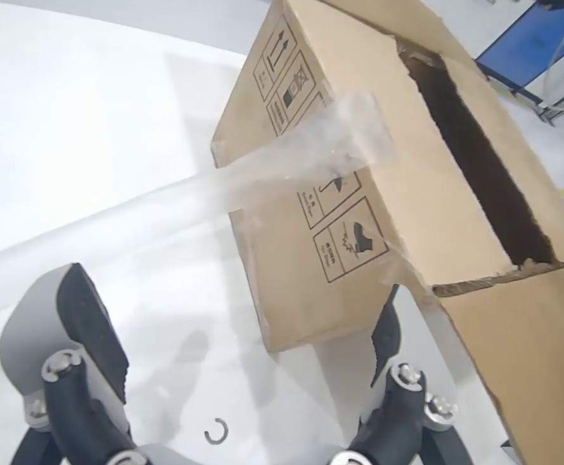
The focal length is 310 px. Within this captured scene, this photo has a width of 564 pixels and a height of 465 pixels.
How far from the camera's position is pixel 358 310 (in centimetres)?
18.0

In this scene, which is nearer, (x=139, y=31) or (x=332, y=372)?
(x=332, y=372)

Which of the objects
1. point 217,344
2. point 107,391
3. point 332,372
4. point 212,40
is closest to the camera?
point 107,391

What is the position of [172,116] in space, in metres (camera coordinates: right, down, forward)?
(-0.122, -0.130, 0.343)

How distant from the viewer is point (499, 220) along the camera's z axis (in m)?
0.296

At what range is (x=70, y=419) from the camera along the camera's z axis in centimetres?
5.4

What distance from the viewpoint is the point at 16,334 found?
66 millimetres

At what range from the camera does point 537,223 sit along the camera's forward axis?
26.5 centimetres

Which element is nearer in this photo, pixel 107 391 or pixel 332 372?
pixel 107 391

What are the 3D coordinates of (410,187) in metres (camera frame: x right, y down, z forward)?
(0.071, -0.025, 0.183)

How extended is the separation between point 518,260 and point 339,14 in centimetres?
25.3

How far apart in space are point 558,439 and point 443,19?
3662mm

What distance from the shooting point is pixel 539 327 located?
0.567ft

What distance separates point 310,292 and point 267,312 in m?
0.063

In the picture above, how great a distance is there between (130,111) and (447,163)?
29.7cm

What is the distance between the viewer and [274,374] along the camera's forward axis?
0.830ft

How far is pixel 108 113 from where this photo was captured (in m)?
0.301
